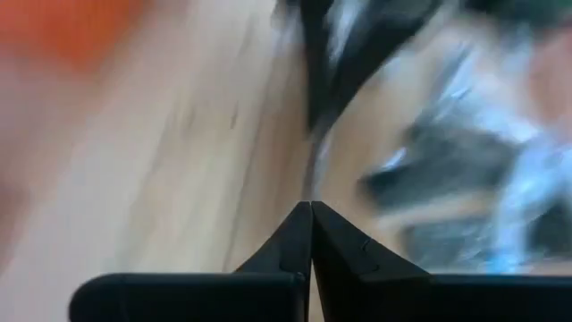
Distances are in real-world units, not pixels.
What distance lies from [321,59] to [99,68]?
0.14m

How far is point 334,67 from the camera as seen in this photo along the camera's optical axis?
0.15 m

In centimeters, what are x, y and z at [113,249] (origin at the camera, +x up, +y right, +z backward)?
(-4.2, -8.6, -14.1)

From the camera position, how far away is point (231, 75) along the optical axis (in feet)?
0.65

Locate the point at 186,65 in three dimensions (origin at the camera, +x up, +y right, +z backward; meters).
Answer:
(0.066, -0.069, -0.195)

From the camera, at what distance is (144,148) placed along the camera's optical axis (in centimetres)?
16.6

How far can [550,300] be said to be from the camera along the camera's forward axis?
3.5 cm

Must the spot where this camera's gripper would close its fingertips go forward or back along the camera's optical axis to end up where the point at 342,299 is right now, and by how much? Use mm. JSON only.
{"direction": "back", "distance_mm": 43}

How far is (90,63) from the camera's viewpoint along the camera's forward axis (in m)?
0.18

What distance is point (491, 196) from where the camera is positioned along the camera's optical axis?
0.631 feet

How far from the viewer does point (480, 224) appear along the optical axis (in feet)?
0.60

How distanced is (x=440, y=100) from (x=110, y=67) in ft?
0.77

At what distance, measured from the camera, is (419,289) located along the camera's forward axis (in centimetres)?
3.6

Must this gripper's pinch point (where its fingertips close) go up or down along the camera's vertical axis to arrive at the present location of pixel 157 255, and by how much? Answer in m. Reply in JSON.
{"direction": "down", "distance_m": 0.027}

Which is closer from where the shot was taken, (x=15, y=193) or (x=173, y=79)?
(x=15, y=193)

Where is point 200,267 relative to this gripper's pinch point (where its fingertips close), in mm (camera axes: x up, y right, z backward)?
(-33, -54, -35)

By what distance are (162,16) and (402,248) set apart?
226 mm

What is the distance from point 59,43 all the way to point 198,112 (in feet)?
0.33

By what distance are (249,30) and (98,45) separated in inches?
4.06

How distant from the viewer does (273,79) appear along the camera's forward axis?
8.01 inches

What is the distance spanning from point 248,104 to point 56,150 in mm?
110

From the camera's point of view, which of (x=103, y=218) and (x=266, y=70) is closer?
(x=103, y=218)

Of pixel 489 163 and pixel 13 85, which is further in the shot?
pixel 489 163

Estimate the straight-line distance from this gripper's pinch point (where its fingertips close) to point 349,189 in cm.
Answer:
7.3

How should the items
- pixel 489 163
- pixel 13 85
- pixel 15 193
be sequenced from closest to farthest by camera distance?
pixel 15 193
pixel 13 85
pixel 489 163

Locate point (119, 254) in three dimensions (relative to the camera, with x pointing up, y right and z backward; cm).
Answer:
(-4.4, -8.3, -14.1)

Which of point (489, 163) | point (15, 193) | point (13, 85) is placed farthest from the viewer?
point (489, 163)
